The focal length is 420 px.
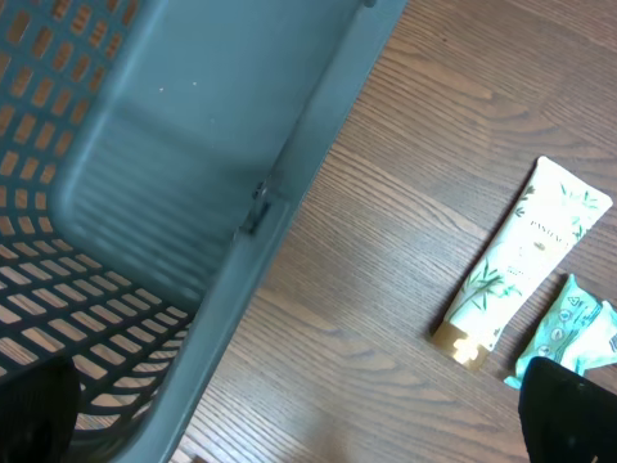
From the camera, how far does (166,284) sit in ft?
1.455

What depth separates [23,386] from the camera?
72 mm

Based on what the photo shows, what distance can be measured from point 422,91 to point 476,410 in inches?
12.80

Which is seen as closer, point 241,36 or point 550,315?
point 550,315

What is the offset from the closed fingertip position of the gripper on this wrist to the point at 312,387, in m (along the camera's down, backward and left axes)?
(0.128, -0.336, -0.009)

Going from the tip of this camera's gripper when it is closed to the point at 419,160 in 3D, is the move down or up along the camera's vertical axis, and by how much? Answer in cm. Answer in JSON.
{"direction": "up", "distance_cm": 10.7}

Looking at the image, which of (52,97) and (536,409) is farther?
(52,97)

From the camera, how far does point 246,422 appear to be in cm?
43.6

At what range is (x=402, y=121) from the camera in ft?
1.419

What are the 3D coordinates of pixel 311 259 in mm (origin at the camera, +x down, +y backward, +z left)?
(29, -435, -3)

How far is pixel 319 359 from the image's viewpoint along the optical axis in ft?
1.416

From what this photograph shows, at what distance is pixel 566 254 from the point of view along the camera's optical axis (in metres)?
0.414

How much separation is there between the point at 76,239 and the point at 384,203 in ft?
1.102

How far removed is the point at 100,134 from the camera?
0.457 m

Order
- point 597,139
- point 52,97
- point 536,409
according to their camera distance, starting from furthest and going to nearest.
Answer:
point 597,139, point 52,97, point 536,409

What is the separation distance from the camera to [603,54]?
1.373 ft

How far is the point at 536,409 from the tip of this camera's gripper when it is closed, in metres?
0.053

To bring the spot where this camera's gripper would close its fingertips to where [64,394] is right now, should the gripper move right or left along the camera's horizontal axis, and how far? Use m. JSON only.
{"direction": "left", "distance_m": 0.045}

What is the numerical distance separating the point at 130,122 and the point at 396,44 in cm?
29.9

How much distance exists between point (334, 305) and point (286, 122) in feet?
0.647

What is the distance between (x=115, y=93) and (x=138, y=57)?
0.156 feet

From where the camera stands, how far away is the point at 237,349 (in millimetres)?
440

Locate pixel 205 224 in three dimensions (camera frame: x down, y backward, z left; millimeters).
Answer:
(-8, -443, 111)

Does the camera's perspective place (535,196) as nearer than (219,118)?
Yes

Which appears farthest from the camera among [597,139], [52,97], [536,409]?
[597,139]

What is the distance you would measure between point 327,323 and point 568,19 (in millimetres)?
390

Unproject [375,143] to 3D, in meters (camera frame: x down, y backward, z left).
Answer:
(-0.091, -0.434, -0.069)
